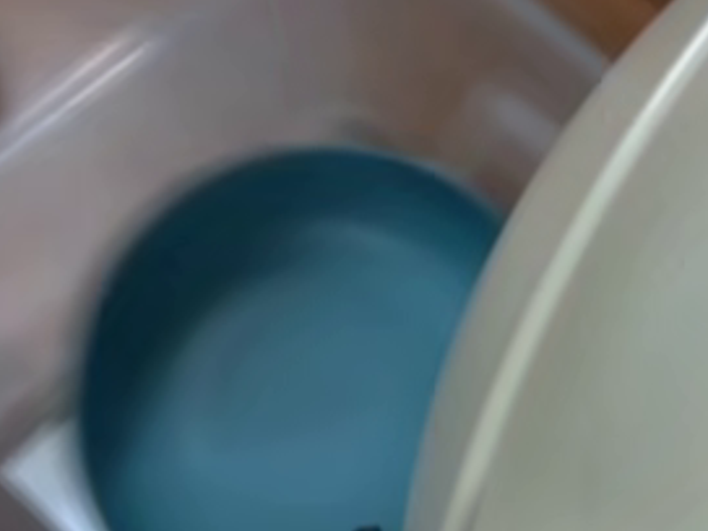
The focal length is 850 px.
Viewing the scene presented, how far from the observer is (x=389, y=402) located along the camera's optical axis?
14.83 inches

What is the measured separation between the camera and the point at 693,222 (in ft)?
0.329

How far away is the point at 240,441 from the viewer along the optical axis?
36.6cm

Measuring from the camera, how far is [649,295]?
0.101m

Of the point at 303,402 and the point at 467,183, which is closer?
the point at 303,402

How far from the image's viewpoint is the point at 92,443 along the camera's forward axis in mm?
334

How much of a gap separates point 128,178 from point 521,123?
201 millimetres

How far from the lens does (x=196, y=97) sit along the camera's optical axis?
1.430 feet

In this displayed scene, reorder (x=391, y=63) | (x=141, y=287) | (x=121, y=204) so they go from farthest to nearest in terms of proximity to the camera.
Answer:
(x=391, y=63), (x=121, y=204), (x=141, y=287)

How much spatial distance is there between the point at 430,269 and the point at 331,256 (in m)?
0.046

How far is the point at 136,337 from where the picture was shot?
13.87 inches

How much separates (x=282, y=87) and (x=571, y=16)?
0.550 ft

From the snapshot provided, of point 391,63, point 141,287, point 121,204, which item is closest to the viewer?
point 141,287

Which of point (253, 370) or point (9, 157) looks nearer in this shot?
point (253, 370)

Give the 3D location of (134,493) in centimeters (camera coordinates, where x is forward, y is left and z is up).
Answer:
(34.5, 8.7, -9.1)

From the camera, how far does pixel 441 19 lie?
0.460 m

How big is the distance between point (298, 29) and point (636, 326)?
38.0 centimetres

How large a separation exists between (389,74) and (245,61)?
75mm

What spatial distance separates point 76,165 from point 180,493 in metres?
0.169

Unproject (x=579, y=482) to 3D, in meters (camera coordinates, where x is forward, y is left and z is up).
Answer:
(0.107, -0.029, -0.028)

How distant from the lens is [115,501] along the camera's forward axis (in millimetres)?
338

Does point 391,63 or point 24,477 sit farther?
point 391,63

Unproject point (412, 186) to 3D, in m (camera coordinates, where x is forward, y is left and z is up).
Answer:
(0.377, -0.027, 0.036)
